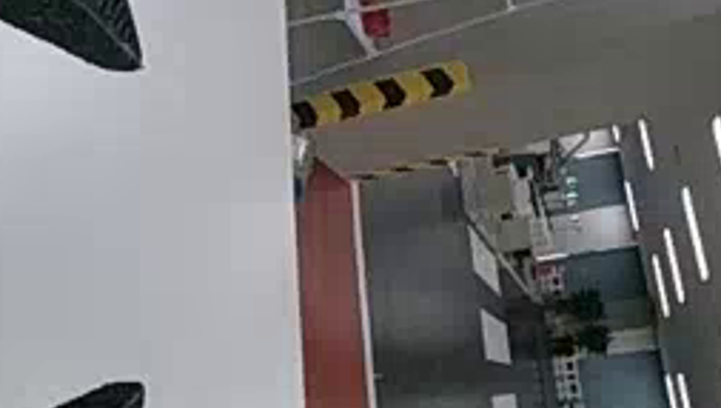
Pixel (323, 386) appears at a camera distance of 8.8 feet.
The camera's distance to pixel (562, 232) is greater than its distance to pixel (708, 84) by 28.6 feet.
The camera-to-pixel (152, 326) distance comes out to 1.3 feet.
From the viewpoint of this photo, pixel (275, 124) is 2.1 feet away.
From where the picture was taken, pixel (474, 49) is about 7.7 feet away.
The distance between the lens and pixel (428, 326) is 14.9 feet.
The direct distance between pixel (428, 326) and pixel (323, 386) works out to 6.5 feet.
